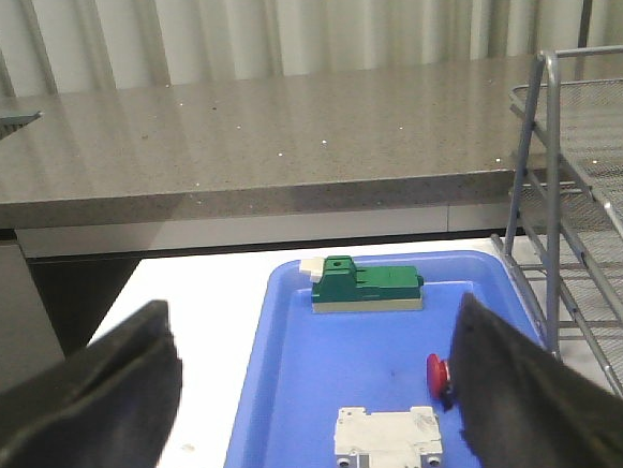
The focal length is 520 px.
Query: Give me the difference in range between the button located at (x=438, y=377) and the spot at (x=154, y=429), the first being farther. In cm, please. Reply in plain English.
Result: Looks like 34.7 centimeters.
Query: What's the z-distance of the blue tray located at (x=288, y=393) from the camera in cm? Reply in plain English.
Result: It's about 48.5 centimeters away.
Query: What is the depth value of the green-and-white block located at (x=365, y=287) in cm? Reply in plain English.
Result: The depth is 56.1 centimeters.
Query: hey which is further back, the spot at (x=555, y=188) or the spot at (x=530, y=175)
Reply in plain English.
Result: The spot at (x=530, y=175) is more distant.
